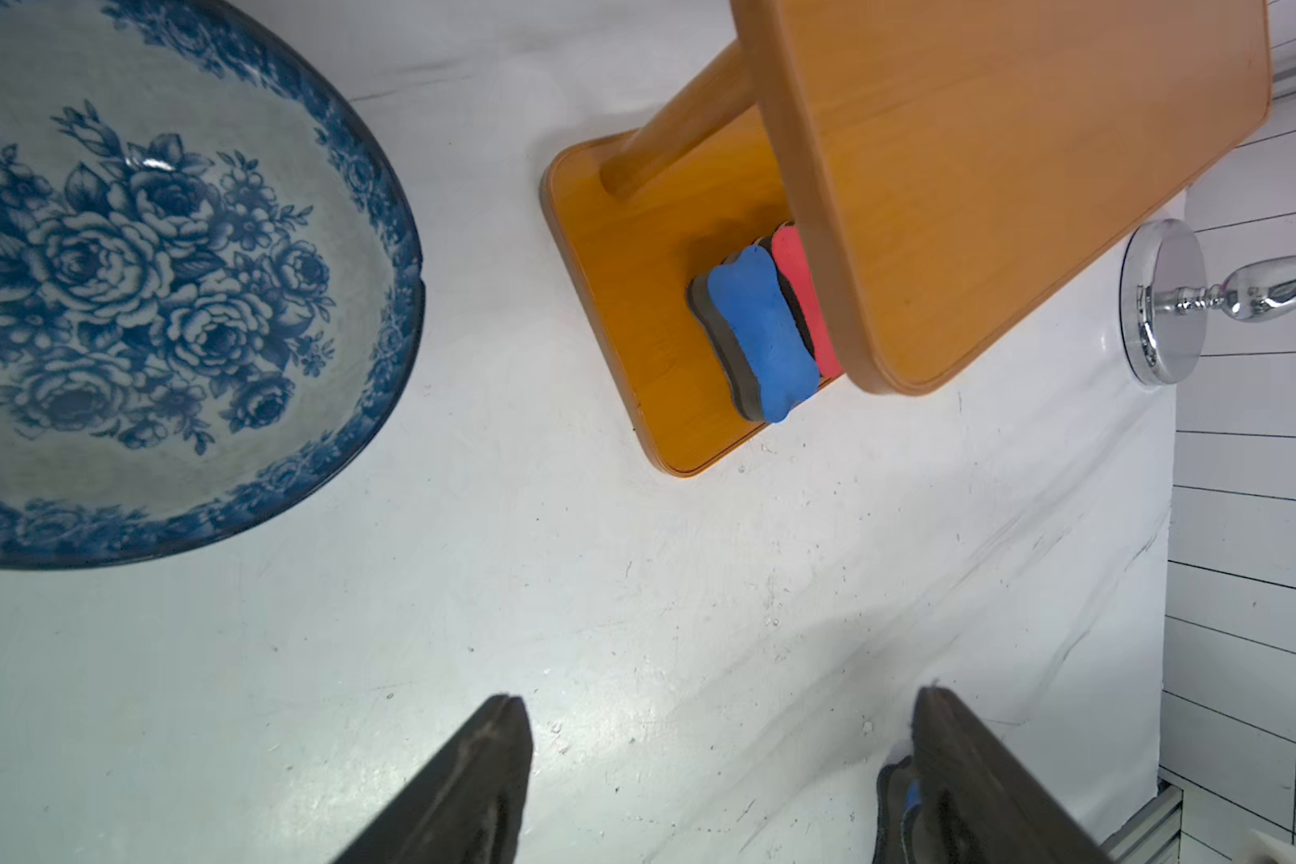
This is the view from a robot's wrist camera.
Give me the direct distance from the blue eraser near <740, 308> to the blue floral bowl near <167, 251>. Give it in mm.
Approximately 182 mm.
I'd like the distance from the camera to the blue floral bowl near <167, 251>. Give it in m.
0.149 m, roughly.
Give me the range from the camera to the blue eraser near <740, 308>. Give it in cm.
Maybe 22.8 cm.
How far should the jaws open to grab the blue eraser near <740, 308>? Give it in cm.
I'd put it at 3.7 cm.
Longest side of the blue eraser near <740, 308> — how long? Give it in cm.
I make the blue eraser near <740, 308> about 6.8 cm.
